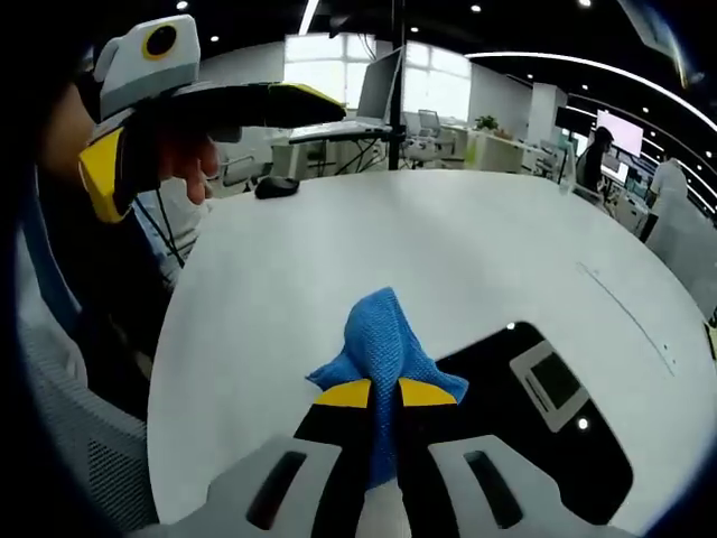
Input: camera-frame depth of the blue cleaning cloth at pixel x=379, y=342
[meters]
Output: Roughly 0.122 meters.
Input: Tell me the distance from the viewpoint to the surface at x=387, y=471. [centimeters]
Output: Roughly 8.4 centimeters.
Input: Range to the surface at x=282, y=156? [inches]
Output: Roughly 81.2 inches.
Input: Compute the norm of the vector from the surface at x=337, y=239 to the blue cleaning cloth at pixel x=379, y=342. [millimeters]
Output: Roughly 204 millimeters.
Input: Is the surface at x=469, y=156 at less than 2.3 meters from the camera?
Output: No.
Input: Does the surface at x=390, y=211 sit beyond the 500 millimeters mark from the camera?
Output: No.
